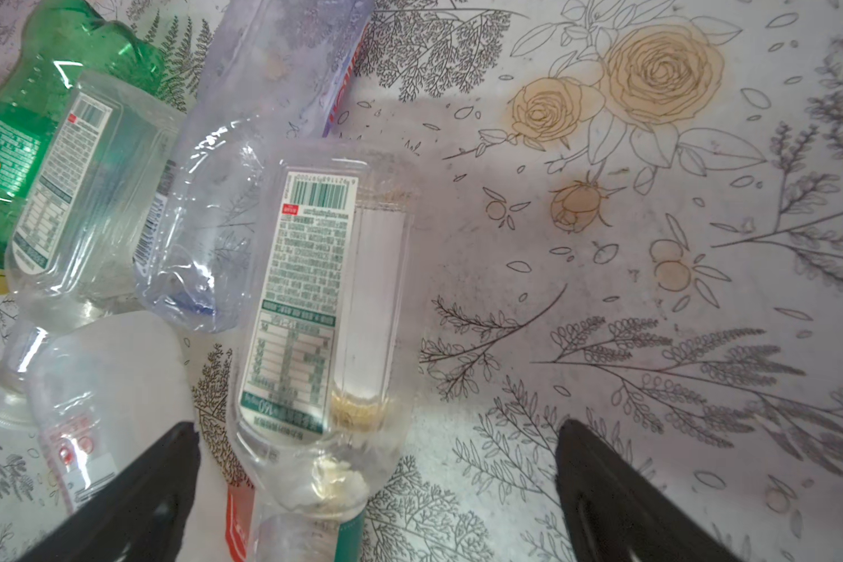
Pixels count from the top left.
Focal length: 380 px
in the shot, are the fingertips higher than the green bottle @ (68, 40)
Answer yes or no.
No.
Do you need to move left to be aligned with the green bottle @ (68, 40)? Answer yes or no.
yes
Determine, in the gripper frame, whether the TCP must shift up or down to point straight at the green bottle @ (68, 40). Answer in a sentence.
For pointing at the green bottle @ (68, 40), the required vertical shift in the tool frame is up.
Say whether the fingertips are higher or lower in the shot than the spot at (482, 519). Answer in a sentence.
The fingertips are higher in the shot.
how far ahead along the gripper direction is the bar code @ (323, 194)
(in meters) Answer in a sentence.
The forward distance from the fingertips along the approach axis to the bar code @ (323, 194) is 0.048m.
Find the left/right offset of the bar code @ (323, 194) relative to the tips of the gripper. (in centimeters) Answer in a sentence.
The side offset from the fingertips to the bar code @ (323, 194) works out to 1.6cm left.
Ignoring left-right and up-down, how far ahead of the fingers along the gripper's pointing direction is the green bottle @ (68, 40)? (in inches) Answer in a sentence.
In the pointing direction, the distance still to close between the jaws and the green bottle @ (68, 40) is 5.9in.
